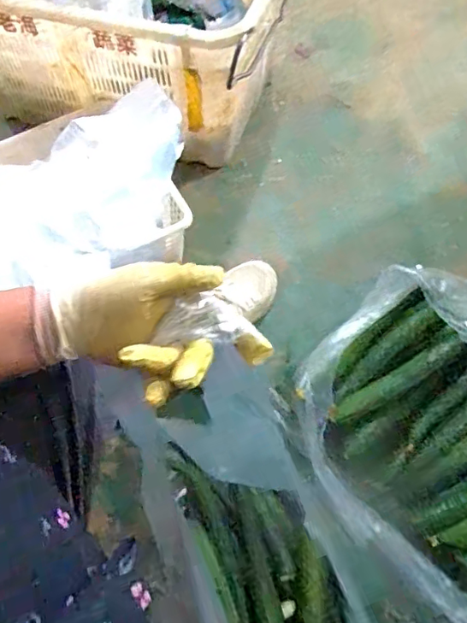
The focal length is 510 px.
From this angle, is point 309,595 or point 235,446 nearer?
point 309,595

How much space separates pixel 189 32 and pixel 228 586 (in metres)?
0.79

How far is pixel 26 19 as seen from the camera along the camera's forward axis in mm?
810

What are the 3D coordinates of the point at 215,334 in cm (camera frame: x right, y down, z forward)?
(-1.5, 1.6, 39.8)

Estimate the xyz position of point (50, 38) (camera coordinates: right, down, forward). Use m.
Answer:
(-0.330, -0.492, 0.844)

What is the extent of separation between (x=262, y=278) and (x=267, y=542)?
401 millimetres

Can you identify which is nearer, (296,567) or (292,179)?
(296,567)

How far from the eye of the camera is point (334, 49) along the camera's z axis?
1267 millimetres

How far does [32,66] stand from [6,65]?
0.07 metres

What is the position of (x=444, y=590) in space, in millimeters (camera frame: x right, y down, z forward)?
(243, 320, 682)

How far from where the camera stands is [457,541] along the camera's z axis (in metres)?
0.71

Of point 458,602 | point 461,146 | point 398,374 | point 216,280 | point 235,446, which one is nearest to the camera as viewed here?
point 216,280

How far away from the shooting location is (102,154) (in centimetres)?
82.8

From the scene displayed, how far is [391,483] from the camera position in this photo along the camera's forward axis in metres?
0.76

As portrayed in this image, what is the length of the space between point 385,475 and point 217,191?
0.60m

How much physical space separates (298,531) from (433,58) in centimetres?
111.5

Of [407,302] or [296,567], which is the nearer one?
[296,567]

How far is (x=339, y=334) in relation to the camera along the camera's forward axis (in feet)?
2.50

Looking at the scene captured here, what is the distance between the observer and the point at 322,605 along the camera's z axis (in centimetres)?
71.1

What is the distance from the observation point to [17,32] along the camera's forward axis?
84.6 centimetres

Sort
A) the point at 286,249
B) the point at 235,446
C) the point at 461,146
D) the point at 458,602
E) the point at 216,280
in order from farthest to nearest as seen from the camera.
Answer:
the point at 461,146 → the point at 286,249 → the point at 235,446 → the point at 458,602 → the point at 216,280

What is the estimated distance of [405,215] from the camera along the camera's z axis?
1.04m

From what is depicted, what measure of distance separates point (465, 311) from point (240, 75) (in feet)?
1.68
